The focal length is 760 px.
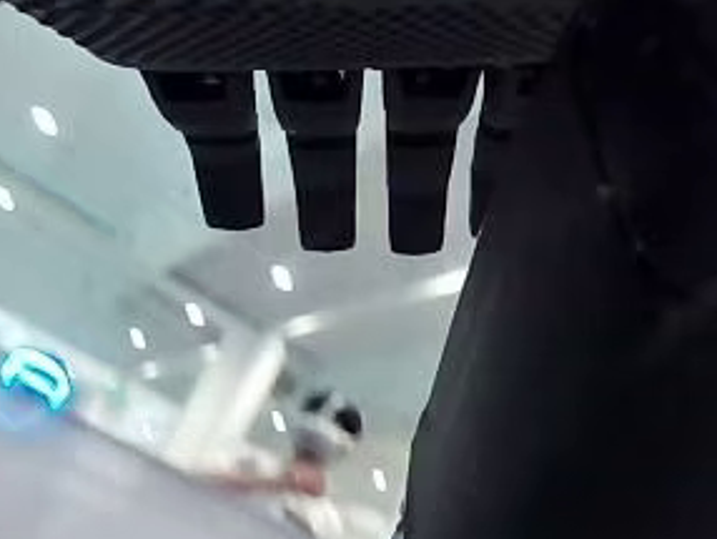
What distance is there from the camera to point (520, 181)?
2.28 inches

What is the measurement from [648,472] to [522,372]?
0.038 feet

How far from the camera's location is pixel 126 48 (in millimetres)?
87

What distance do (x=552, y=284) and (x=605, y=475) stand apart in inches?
0.59

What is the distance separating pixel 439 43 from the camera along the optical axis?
0.256 ft

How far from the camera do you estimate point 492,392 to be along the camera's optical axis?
60 millimetres

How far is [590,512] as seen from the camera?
5.7 centimetres

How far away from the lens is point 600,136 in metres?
0.051

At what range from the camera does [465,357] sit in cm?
6.5

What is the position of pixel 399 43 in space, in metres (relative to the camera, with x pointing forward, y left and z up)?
(0.080, -0.005, 0.023)

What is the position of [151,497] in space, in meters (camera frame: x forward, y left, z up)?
(0.666, 0.173, -0.196)

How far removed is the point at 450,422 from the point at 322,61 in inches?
1.86

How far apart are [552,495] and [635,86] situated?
0.031 m

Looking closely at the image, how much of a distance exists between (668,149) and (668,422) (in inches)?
0.74

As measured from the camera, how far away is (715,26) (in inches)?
1.90

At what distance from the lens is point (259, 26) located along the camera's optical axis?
79 millimetres

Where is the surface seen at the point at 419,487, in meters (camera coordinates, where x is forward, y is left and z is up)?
(0.072, -0.006, -0.021)
